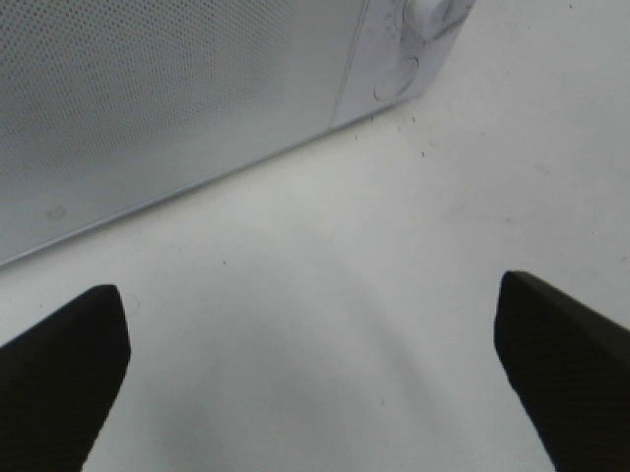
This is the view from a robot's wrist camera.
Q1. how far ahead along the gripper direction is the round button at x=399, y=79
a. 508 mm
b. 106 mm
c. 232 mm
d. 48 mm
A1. c.

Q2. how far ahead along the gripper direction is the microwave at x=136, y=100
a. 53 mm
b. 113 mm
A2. b.

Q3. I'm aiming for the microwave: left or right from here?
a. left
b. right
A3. a.

